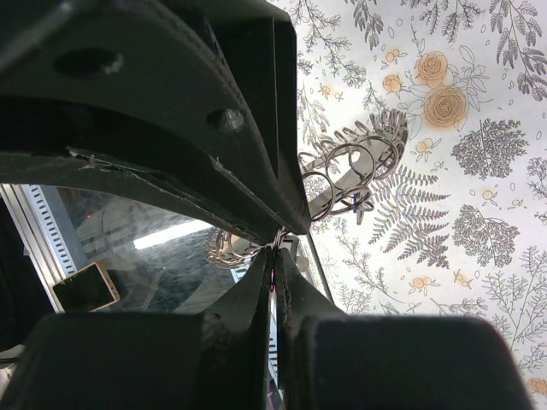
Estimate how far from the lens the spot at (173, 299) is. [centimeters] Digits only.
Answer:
54.5
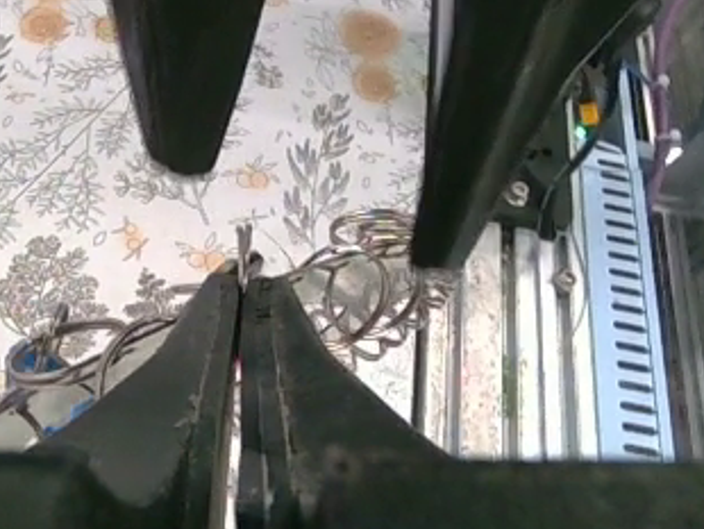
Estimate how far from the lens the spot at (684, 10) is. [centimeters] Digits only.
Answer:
63.9
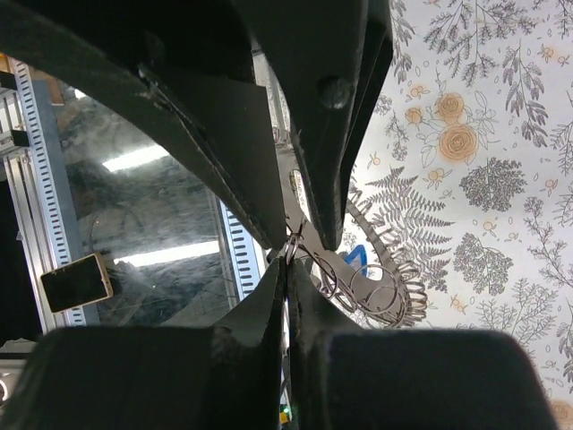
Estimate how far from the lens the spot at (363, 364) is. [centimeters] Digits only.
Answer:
3.2
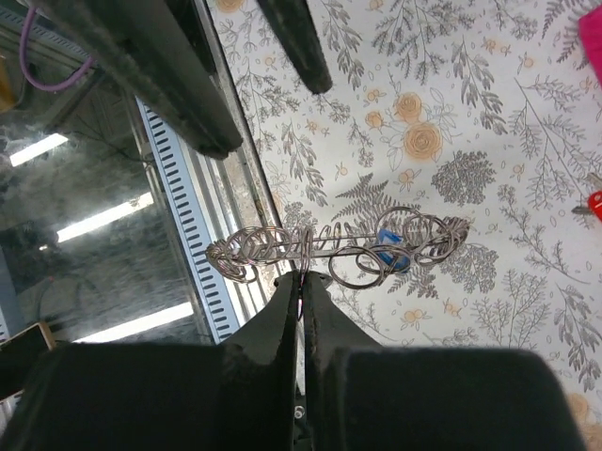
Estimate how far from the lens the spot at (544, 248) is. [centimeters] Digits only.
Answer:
37.6
